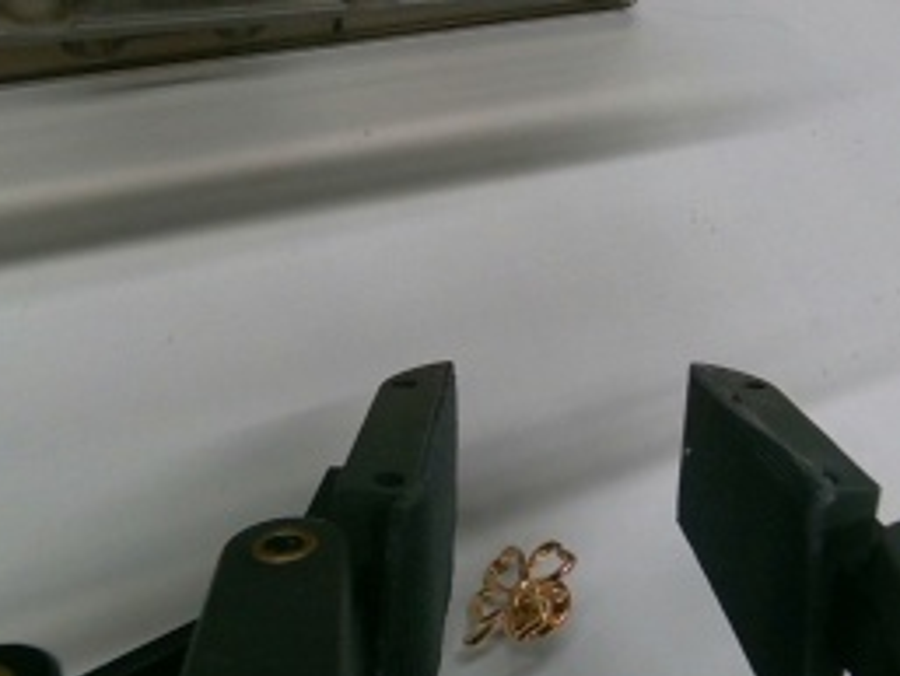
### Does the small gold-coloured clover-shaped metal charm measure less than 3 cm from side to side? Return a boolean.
true

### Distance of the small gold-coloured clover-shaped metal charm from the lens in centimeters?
about 12 cm

